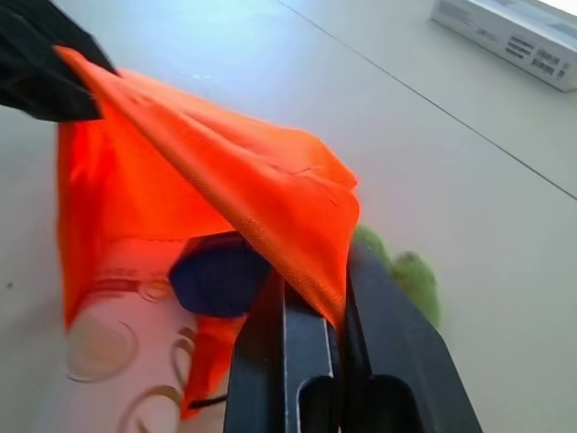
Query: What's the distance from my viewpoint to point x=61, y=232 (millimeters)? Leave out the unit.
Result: 153
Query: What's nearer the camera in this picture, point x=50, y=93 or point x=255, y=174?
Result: point x=255, y=174
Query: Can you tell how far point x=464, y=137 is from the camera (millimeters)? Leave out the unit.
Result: 329
